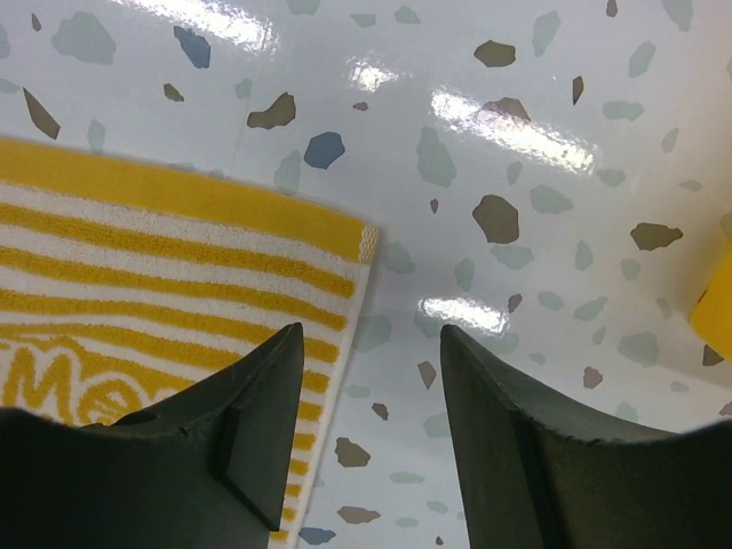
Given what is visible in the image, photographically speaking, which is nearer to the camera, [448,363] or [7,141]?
[448,363]

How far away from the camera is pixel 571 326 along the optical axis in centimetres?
18.9

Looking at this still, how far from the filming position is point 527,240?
0.579ft

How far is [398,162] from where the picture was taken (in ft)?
0.55

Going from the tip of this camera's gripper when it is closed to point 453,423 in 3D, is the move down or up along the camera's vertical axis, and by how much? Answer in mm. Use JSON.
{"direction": "down", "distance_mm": 23}

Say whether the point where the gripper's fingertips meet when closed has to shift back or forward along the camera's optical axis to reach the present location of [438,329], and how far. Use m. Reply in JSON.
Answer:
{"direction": "forward", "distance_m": 0.041}

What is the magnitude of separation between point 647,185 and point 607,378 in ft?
0.27

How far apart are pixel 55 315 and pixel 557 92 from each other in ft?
0.73

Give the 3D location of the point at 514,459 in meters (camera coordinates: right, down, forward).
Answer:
(0.022, 0.029, 0.072)

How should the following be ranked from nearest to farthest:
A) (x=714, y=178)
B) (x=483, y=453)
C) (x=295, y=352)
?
(x=483, y=453) → (x=295, y=352) → (x=714, y=178)

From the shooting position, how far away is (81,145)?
16.9cm

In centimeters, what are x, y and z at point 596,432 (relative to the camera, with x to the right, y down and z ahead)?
(3.1, 2.1, 6.2)

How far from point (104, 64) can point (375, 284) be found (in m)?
0.13

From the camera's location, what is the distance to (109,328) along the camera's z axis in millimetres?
194

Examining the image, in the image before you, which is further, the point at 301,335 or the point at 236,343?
the point at 236,343

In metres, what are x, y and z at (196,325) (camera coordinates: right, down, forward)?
(-0.077, 0.019, 0.193)

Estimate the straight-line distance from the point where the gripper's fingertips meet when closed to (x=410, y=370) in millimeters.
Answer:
55

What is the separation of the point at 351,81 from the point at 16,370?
0.638 feet

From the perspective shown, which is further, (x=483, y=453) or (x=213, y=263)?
(x=213, y=263)

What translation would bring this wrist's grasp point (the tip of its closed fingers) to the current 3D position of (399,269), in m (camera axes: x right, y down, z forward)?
(0.011, -0.023, 0.033)

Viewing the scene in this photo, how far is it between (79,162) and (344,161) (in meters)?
0.10

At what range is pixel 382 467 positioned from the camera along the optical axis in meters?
0.22

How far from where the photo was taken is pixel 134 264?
0.18m

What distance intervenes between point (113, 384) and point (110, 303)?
3.9 centimetres

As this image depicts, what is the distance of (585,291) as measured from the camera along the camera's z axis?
0.601ft

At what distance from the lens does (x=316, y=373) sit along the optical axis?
0.654ft

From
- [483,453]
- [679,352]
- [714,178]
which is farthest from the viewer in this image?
[679,352]
